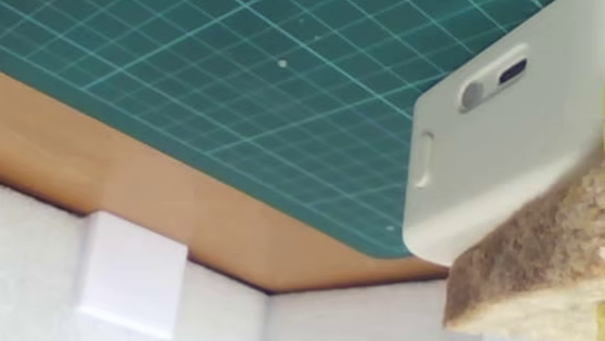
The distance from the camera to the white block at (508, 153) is 274 mm.
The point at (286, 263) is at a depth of 554 mm.
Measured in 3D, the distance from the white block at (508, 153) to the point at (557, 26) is 41 mm.
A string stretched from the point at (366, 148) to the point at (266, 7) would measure 112 mm.
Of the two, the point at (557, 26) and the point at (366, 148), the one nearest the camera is the point at (557, 26).
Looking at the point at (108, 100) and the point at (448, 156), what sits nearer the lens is the point at (448, 156).
